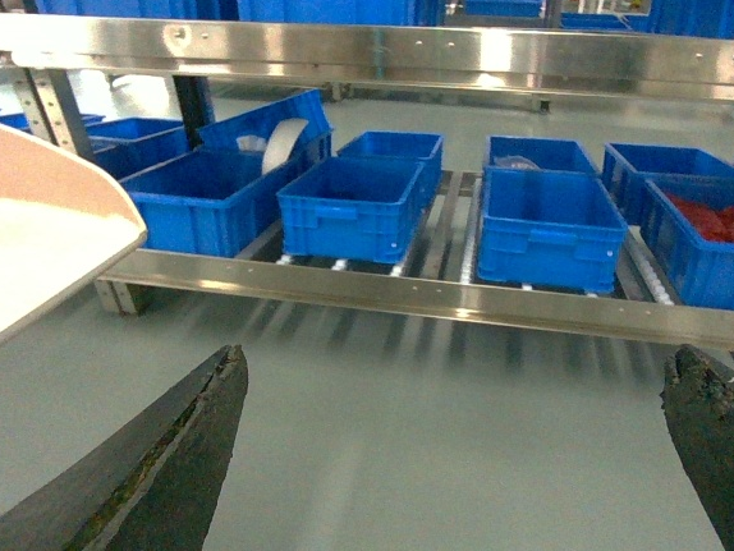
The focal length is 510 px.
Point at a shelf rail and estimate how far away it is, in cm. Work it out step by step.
Location: (496, 302)
Edge pixels: (452, 320), (456, 283)
Apparent span = √((456 - 452)² + (320 - 283)²) = 37 px
Real span ≈ 9.1 cm
Distance from the camera = focal length × real span / apparent span = 510 × 9.1 / 37 = 125.4 cm
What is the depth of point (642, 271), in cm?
130.2
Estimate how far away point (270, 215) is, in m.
1.457
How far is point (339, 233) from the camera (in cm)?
126.2
